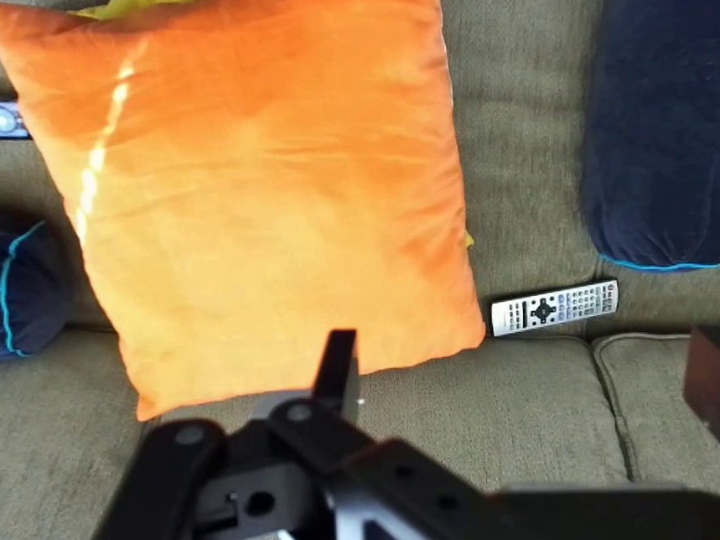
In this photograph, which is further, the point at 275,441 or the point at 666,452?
the point at 666,452

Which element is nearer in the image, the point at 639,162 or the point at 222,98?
the point at 222,98

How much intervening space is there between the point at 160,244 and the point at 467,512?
505mm

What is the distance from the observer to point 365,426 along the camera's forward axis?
0.743 m

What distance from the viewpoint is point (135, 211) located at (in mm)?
537

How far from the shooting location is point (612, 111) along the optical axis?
2.224ft

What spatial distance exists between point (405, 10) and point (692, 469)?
2.114ft

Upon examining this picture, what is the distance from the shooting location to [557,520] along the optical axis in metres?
0.087

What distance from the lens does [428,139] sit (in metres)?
0.535

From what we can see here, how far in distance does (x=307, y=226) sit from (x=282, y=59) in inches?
5.43

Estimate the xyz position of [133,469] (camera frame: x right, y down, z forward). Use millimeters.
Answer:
(-36, 32, 103)

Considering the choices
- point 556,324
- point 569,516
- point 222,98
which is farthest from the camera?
point 556,324

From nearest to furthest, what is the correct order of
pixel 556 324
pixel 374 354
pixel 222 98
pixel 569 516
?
pixel 569 516
pixel 222 98
pixel 374 354
pixel 556 324

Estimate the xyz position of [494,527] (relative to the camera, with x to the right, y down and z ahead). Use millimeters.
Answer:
(17, 33, 77)

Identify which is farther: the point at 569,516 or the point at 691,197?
the point at 691,197

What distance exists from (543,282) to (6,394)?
690 mm

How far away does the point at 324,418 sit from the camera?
116 millimetres

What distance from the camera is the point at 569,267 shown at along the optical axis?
867 millimetres

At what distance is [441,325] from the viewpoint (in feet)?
2.024

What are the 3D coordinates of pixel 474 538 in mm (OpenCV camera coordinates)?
(14, 33, 75)

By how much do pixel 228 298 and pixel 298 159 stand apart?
14.6 centimetres

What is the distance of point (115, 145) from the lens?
0.517 meters

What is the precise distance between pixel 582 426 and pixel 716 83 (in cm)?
44.5
